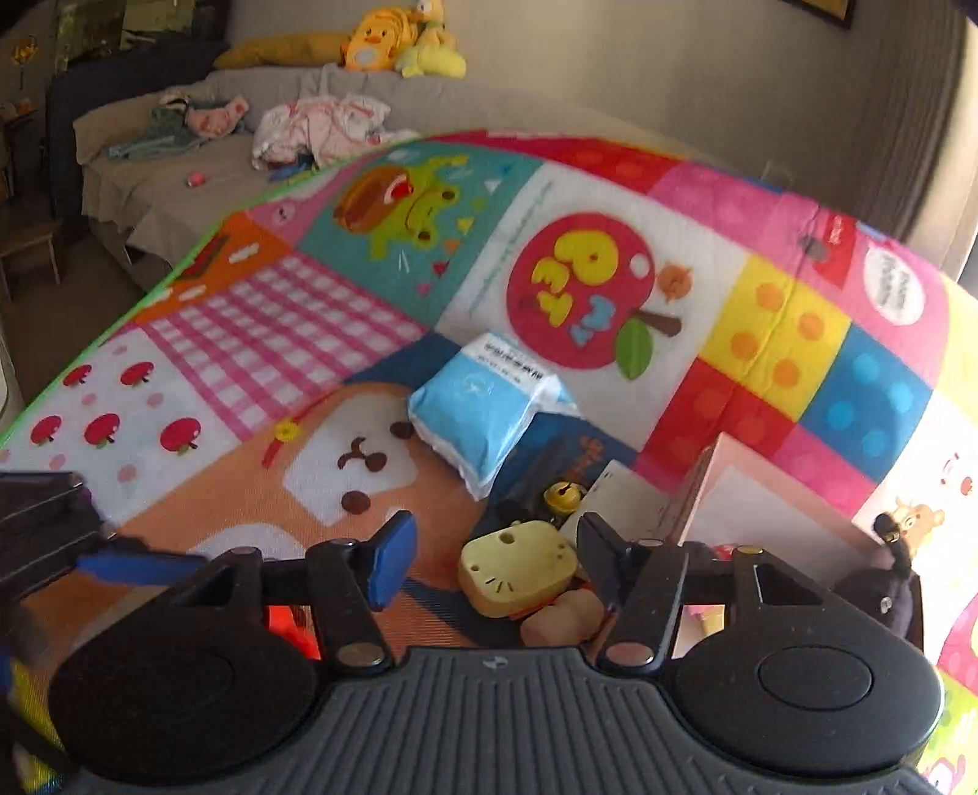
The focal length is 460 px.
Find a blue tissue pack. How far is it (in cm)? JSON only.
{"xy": [482, 416], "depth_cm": 26.3}
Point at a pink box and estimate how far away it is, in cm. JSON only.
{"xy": [770, 496], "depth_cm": 24.5}
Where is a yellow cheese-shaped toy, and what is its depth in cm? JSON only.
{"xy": [517, 565], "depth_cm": 20.5}
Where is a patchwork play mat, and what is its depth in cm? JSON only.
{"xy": [257, 342], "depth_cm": 32.6}
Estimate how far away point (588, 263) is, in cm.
35.1
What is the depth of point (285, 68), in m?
1.137
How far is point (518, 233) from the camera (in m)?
0.371
